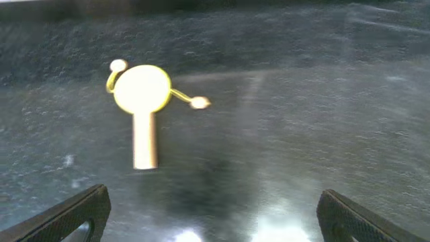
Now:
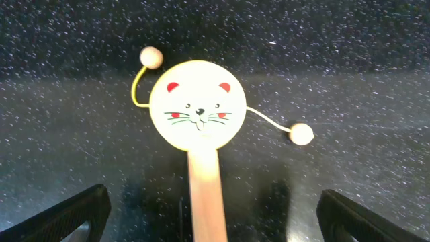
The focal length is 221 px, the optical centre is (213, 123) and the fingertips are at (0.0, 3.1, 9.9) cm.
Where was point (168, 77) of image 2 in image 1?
[125, 74]
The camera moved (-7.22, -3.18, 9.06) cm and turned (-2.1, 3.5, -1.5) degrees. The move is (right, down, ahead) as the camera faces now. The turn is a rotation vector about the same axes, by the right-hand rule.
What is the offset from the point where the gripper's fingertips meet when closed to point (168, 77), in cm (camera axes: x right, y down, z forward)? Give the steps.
Match in image 1: (125, 74)
Lens distortion: small
Corrected for the turn = (125, 74) rotated by (2.1, -3.5, 1.5) degrees = (110, 61)
Shift in x = 110 − 168 = -58 px
Pixels from centre = 110 − 213 = -103 px
Depth = (focal length × move right − pixels from centre × move ahead) / shift = (221 × (-7.22) − (-103) × 9.06) / (-58) = (-1595.62 − (-933.18)) / (-58) = -662.44 / (-58) = 11.4 cm
Right of the camera = (x − centre x) × depth / focal length = (168 − 213) × 11.4 / 221 = -2.3 cm
Down from the camera = (y − centre y) × depth / focal length = (77 − 123) × 11.4 / 221 = -2.4 cm
Offset = (right, down, depth) − fingertips = (-2.3, -2.4, 11.4) − (0.0, 3.1, 9.9) = (-2.3, -5.5, 1.5) cm
Between the fingers? no
